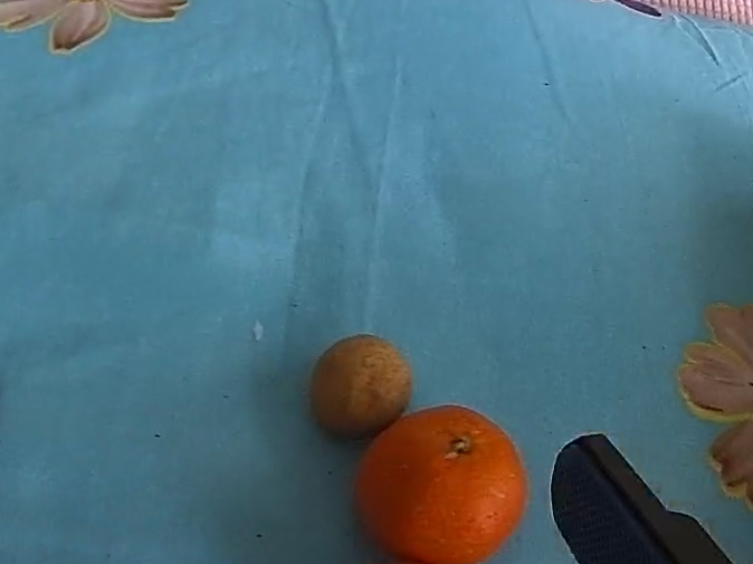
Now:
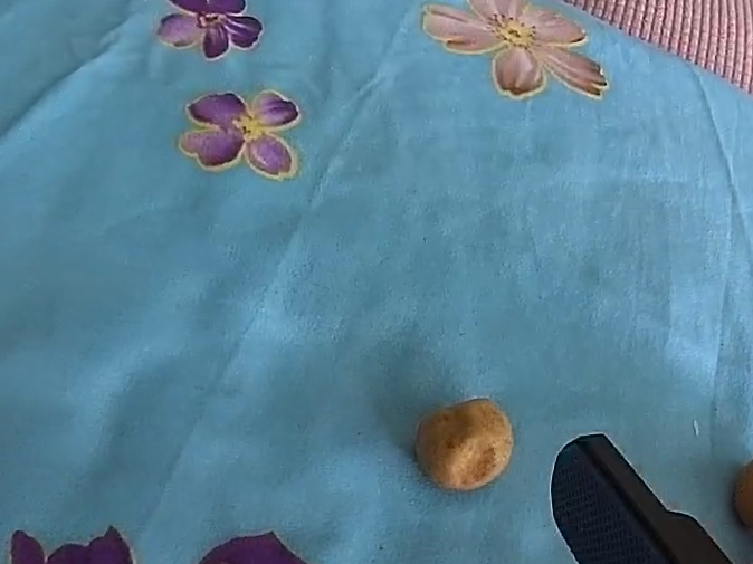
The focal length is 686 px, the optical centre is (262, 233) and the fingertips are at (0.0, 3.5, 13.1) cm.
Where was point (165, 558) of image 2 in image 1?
out of view
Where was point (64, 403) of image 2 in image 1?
out of view
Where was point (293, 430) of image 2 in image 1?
out of view
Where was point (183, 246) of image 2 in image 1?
out of view
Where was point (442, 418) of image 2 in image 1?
out of view
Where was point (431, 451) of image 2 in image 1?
out of view
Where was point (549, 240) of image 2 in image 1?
[68, 180]
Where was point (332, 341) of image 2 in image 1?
out of view
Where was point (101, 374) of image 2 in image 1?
out of view
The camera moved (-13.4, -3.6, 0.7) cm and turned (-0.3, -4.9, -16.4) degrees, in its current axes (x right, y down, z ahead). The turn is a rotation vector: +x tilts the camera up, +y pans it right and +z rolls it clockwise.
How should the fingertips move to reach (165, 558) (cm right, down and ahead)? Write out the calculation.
Match in image 1: out of view, so can't triangulate
Depth by eye: about 14.6 cm
Right of the camera: about -2.2 cm
Down from the camera: about 7.6 cm
From the fingertips = (right, down, depth) - fingertips = (-2.2, 7.6, 14.6) - (0.0, 3.5, 13.1) = (-2.2, 4.1, 1.5) cm
Between the fingers? no
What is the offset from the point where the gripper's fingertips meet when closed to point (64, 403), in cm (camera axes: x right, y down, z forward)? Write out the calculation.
Match in image 1: out of view, so can't triangulate
Depth by eye: about 16.7 cm
Right of the camera: about -5.1 cm
Down from the camera: about 4.4 cm
From the fingertips = (right, down, depth) - fingertips = (-5.1, 4.4, 16.7) - (0.0, 3.5, 13.1) = (-5.1, 0.9, 3.6) cm
Between the fingers? no
